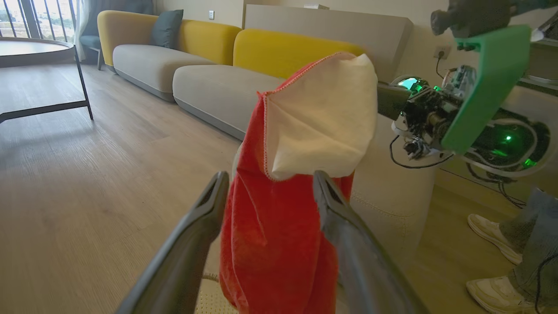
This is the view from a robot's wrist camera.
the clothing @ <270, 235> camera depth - 20.0 centimetres.
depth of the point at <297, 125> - 15.8 centimetres.
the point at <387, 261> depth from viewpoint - 6.2 centimetres.
